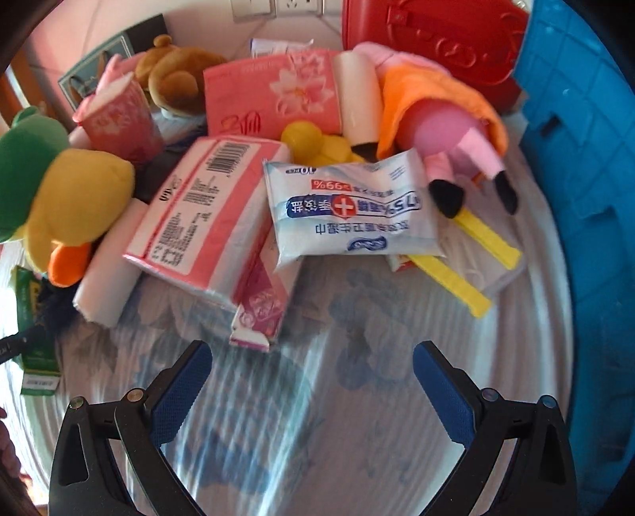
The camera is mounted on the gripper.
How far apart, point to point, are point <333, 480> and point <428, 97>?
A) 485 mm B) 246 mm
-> B) 246 mm
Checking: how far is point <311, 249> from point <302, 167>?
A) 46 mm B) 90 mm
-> A) 46 mm
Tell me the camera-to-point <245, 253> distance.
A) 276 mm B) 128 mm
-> B) 128 mm
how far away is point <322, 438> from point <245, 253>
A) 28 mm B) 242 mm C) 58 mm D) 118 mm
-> D) 118 mm
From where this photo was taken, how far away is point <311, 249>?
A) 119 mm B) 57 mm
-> A) 119 mm
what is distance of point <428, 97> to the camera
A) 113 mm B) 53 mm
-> A) 113 mm
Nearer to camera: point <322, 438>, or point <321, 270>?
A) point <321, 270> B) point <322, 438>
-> B) point <322, 438>
